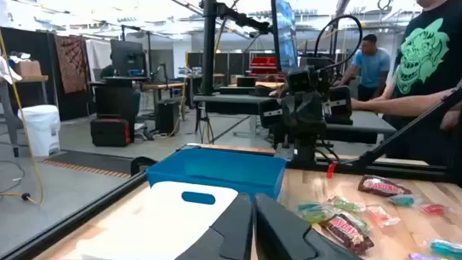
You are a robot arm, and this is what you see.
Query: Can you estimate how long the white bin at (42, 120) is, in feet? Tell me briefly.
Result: Approximately 2.1 feet.
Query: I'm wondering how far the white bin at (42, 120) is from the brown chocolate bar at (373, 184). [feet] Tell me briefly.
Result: roughly 13.0 feet
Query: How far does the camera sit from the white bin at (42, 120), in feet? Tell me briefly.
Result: Depth: 11.4 feet.
